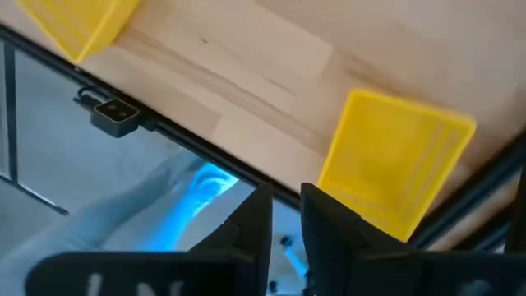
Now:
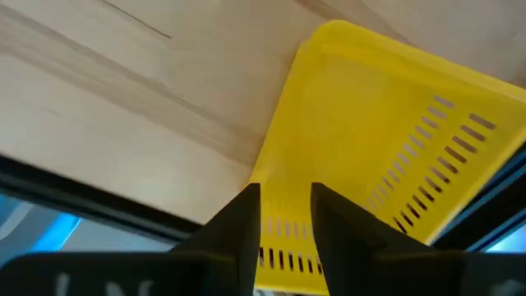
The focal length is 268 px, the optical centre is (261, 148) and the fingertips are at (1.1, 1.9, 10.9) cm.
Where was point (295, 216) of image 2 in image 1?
[354, 189]
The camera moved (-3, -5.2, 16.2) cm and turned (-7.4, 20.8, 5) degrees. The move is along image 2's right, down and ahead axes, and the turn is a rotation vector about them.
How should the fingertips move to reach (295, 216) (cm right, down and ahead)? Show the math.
In image 1: (354, 189)
Lens distortion: small
Corrected for the turn = (354, 189) rotated by (7.4, -20.8, -5) degrees = (254, 149)
Shift in y = 149 − 216 = -67 px
Pixels from centre = 149 − 148 = 1 px
Depth = (focal length × move down − pixels from centre × move ahead) ÷ shift = (268 × (-5.2) − 1 × 16.2) ÷ (-67) = (-1393.6 − 16.2) ÷ (-67) = -1409.8 ÷ (-67) = 21.0 cm
Right of the camera = (x − centre x) × depth ÷ focal length = (295 − 261) × 21.0 ÷ 268 = 2.7 cm
Down from the camera = (y − centre y) × depth ÷ focal length = (216 − 148) × 21.0 ÷ 268 = 5.3 cm
From the fingertips = (right, down, depth) − fingertips = (2.7, 5.3, 21.0) − (1.1, 1.9, 10.9) = (1.6, 3.4, 10.1) cm
Would closing now pinch that exact spot? no
